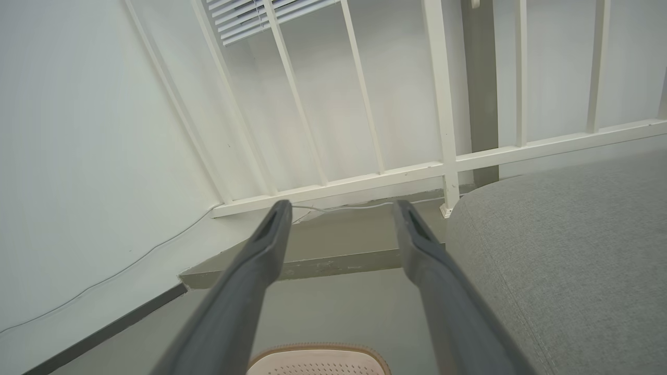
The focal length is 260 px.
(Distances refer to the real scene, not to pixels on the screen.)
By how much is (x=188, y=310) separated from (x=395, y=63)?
112.6 cm

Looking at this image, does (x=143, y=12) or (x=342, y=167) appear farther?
(x=342, y=167)

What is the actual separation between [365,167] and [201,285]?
79.1cm

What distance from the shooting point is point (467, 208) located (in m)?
0.440

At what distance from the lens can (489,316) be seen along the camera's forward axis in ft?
0.198

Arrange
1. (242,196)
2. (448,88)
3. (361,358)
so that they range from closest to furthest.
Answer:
(361,358) → (448,88) → (242,196)

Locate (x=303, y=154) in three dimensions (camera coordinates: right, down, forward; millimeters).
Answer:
(-131, -138, 1082)

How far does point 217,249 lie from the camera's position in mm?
1017

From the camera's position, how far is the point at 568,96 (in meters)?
0.798

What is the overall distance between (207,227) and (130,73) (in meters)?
0.570

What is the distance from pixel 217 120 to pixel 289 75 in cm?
37.3

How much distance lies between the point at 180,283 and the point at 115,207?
14.33 inches

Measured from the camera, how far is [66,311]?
0.774 metres

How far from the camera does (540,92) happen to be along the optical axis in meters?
0.807

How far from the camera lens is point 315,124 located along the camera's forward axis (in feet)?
3.393

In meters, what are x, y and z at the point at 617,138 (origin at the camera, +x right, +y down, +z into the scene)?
(0.753, -0.130, 0.642)

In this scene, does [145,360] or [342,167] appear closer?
[145,360]

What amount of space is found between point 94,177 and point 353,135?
0.879 meters

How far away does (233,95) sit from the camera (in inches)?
29.97

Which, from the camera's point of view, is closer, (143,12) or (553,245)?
(553,245)

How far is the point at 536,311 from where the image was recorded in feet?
0.795

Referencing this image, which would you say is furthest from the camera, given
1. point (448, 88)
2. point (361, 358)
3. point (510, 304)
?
point (448, 88)

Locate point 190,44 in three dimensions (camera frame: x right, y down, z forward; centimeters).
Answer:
(-48.1, -47.9, 83.2)
